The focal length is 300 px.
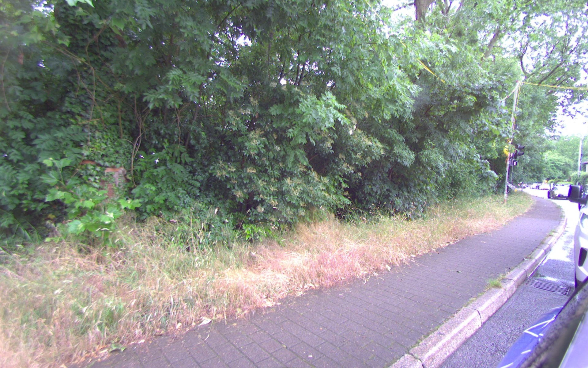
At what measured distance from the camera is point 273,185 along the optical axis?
16.1ft

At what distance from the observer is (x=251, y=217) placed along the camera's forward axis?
209 inches

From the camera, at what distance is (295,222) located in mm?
5791

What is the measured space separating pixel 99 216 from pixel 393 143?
6.06 m

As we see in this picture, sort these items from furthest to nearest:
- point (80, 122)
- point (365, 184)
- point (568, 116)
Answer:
point (568, 116)
point (365, 184)
point (80, 122)

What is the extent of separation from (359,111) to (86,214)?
181 inches

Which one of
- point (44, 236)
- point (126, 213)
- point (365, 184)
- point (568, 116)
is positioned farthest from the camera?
point (568, 116)

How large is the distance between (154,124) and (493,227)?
9.37 m

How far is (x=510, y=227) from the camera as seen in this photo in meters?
9.06

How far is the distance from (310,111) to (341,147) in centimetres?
305

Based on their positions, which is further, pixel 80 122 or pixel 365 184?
pixel 365 184

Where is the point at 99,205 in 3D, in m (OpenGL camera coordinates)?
(-2.29, -0.29, -3.65)

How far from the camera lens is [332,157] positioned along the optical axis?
20.8 ft

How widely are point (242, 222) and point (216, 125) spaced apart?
1.69 meters

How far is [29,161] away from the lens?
11.4 ft

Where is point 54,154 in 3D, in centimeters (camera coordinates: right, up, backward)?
(-268, 28, -345)

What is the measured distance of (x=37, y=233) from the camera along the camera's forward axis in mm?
3619

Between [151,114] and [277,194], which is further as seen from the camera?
[277,194]

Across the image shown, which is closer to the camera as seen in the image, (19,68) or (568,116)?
(19,68)

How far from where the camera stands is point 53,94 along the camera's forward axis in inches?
149

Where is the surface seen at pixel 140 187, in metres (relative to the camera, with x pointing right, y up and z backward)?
(-2.04, -0.10, -4.14)

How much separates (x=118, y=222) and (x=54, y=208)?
0.73 m

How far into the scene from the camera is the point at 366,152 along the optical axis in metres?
6.28
